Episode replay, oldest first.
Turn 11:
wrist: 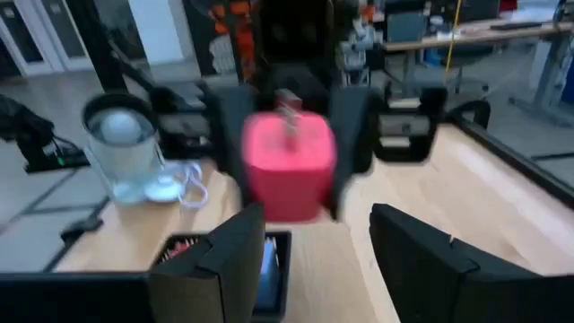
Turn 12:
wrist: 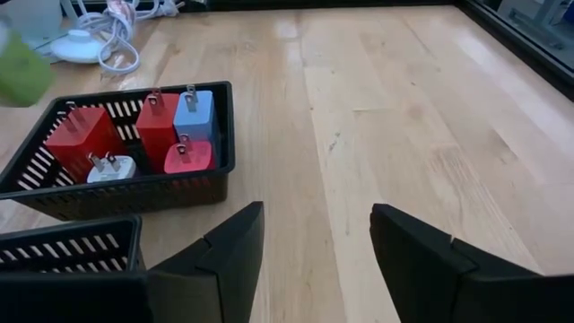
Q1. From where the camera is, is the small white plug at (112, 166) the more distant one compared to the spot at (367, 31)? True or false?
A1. False.

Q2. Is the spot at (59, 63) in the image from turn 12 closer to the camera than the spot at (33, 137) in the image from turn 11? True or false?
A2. True.

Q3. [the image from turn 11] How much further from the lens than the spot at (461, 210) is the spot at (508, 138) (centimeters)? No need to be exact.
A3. 191

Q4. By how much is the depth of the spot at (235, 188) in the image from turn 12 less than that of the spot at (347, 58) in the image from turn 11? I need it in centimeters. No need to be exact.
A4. 195

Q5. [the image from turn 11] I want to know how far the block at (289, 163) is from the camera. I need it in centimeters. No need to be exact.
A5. 11

